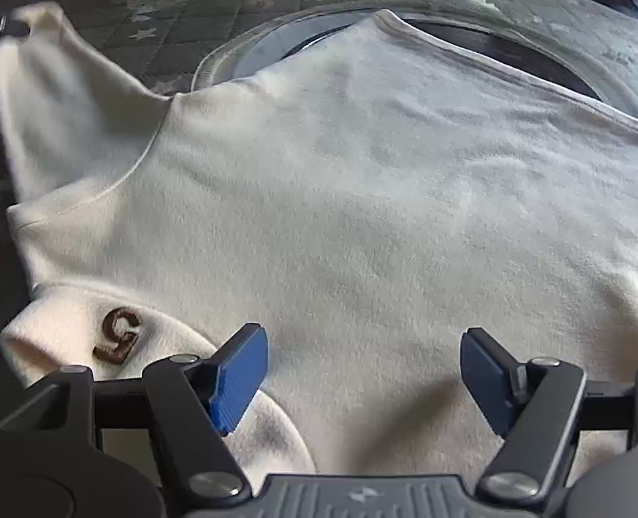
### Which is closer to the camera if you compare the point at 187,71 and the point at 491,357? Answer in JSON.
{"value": "point at 491,357"}

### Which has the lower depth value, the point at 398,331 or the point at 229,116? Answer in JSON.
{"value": "point at 398,331"}

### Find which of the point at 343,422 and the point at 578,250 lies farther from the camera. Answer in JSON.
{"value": "point at 578,250"}

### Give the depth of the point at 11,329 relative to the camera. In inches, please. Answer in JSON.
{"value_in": 5.4}

